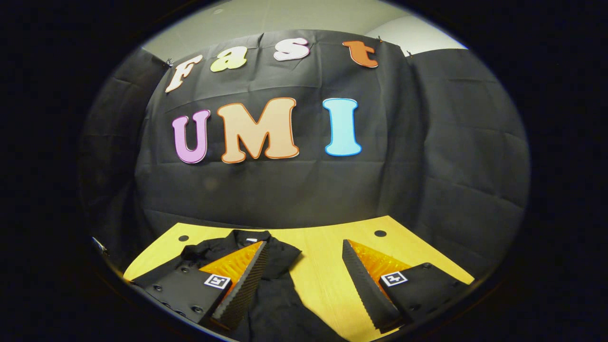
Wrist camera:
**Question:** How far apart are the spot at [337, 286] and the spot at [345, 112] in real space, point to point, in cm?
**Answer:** Around 71.9 centimetres.

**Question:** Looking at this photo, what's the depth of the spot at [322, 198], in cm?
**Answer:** Around 68.3 centimetres.

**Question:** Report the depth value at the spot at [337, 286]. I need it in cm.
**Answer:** Around 31.2 centimetres.

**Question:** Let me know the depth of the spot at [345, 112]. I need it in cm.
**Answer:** Around 59.3 centimetres.

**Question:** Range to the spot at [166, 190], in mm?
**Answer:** Around 663 millimetres.

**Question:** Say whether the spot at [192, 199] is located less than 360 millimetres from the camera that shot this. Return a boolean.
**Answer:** False

